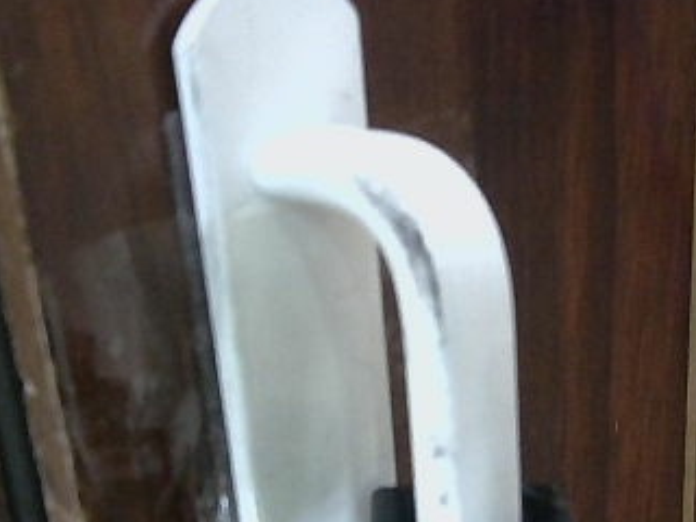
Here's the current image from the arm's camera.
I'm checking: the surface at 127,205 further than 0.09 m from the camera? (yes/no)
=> Yes
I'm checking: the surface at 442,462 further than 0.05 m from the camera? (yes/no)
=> Yes
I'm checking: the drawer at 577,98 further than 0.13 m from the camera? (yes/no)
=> Yes
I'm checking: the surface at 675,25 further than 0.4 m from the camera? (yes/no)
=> No
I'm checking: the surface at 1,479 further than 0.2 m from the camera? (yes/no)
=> No
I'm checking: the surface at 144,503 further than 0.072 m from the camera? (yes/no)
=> Yes
